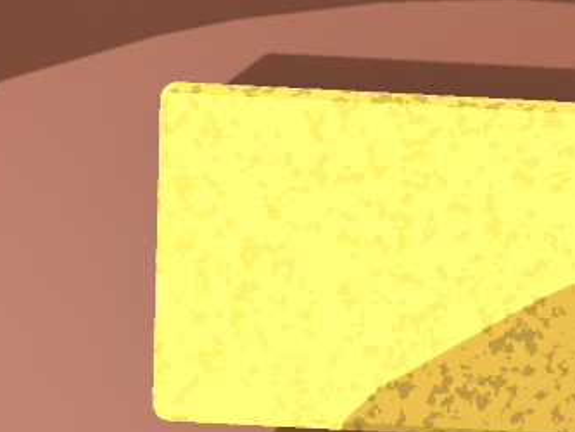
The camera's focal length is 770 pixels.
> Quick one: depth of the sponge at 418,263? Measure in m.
0.129
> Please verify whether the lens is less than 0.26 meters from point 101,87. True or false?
True.
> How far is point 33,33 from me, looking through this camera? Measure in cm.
16.4
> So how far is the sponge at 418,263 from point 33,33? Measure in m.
0.093
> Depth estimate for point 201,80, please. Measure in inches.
6.4
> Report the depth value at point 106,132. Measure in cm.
16.4
